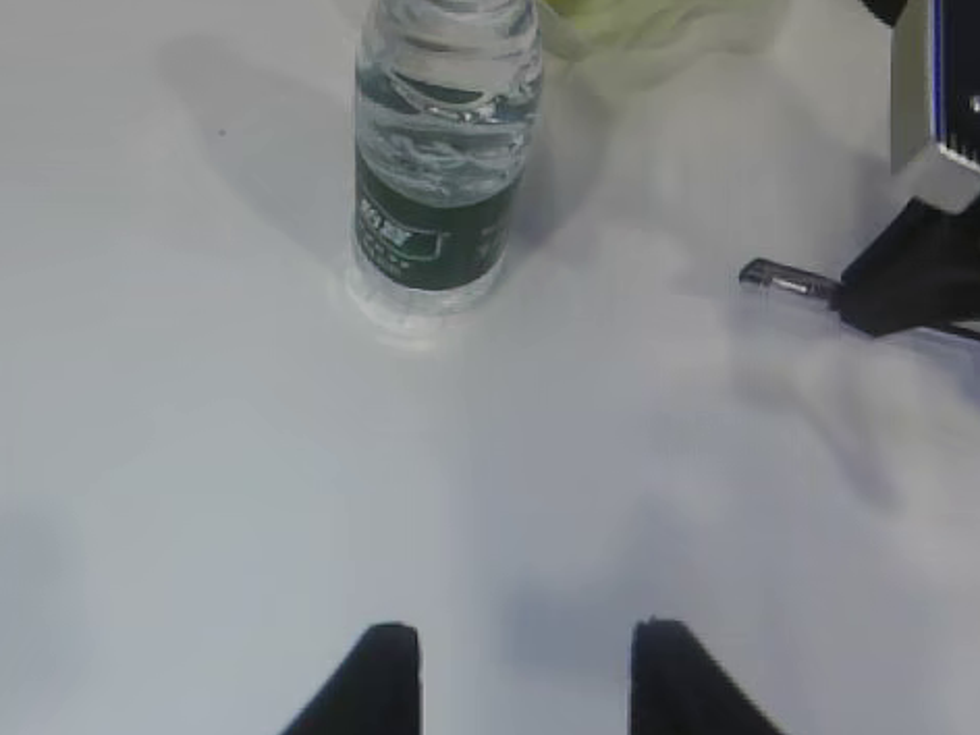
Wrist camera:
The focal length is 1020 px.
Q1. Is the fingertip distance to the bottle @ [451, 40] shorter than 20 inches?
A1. Yes.

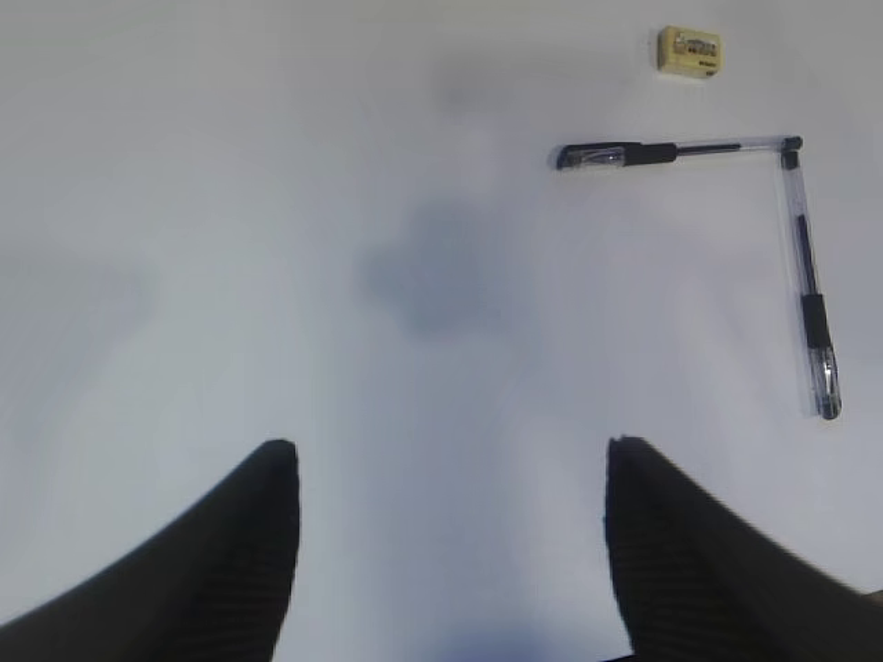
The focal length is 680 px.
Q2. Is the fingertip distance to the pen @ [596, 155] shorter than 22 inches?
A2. Yes.

